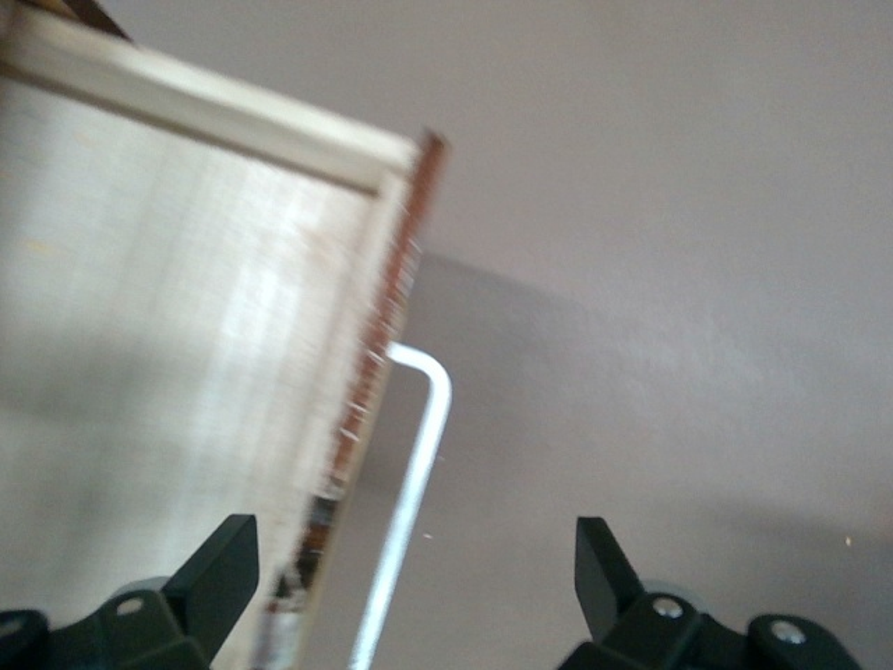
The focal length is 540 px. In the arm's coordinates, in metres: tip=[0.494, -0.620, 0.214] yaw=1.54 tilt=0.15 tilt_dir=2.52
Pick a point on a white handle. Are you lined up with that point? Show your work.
White handle: pixel (419, 461)
Going straight down, the gripper lands at: (411, 441)
Offset right in the picture: about 0.005 m
Offset up in the picture: about -0.014 m
Picture right, in the arm's axes = (cos(yaw), sin(yaw)) = (cos(1.54), sin(1.54)) = (0.031, 1.000)
Picture up, in the arm's axes = (-sin(yaw), cos(yaw)) = (-1.000, 0.031)
Move = offset right * picture right + offset up * picture up = 0.005 * (0.031, 1.000) + (-0.014) * (-1.000, 0.031) = (0.014, 0.005) m
New position = tip + move = (0.494, -0.620) + (0.014, 0.005) = (0.508, -0.615) m
Distance to move = sqrt(0.014^2 + 0.005^2) = 0.015 m
Lined up (within 0.02 m)? 0.015 < 0.02, so yes
